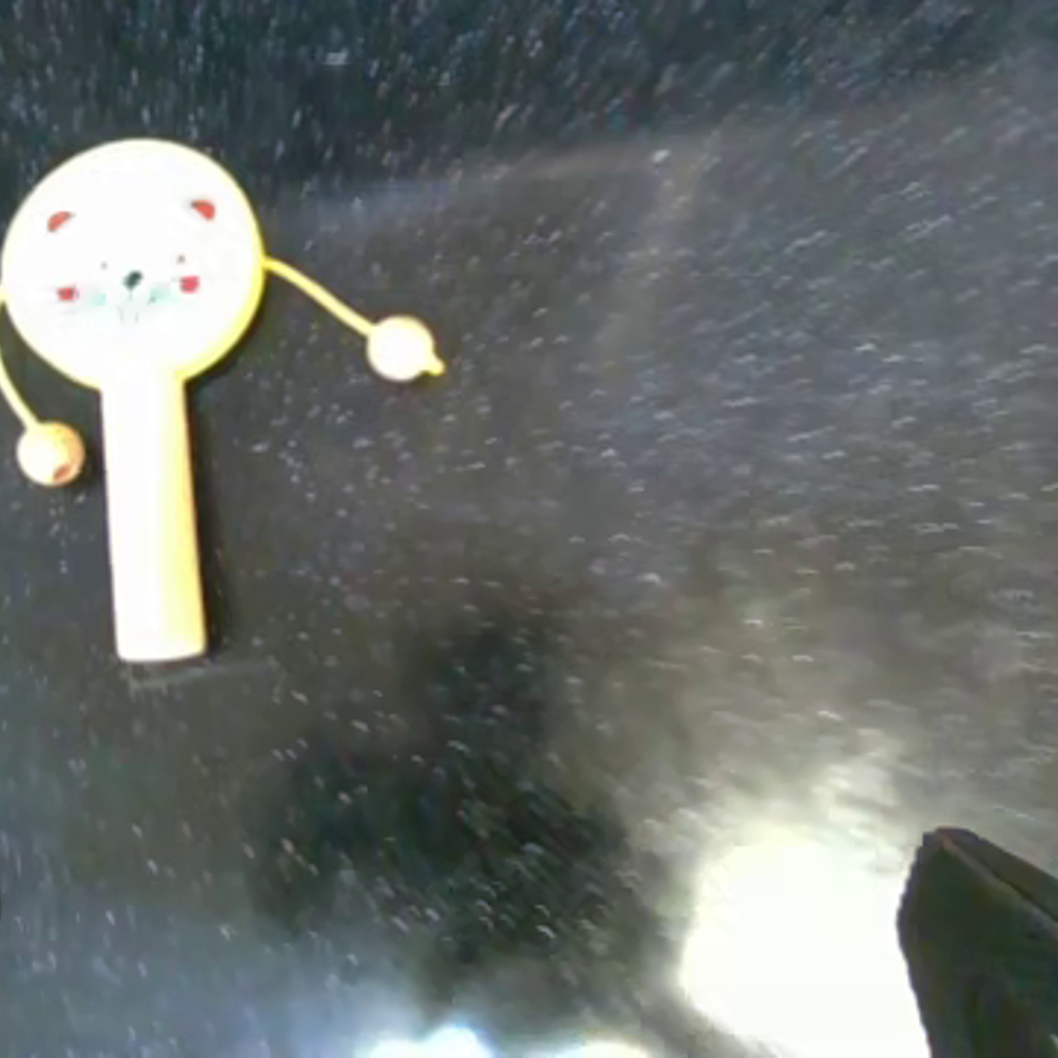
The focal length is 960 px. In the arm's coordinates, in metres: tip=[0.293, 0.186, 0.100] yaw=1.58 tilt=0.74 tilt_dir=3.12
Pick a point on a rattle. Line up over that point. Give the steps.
Rattle: at (136, 263)
Spot straight below the gripper: (480, 751)
Offset right in the picture ≈ -0.070 m
Offset up in the picture ≈ 0.097 m
Picture right, in the arm's axes = (cos(yaw), sin(yaw)) = (cos(1.58), sin(1.58)) = (-0.009, 1.000)
Picture up, in the arm's axes = (-sin(yaw), cos(yaw)) = (-1.000, -0.009)
Move = offset right · picture right + offset up · picture up = -0.070 · (-0.009, 1.000) + 0.097 · (-1.000, -0.009) = (-0.096, -0.071) m
Target = tip + move = (0.293, 0.186) + (-0.096, -0.071) = (0.197, 0.115) m
Length of the move = √((-0.096)² + (-0.071)²) = 0.119 m
Lined up before moving (within 0.02 m)? 0.119 ≥ 0.02, so no
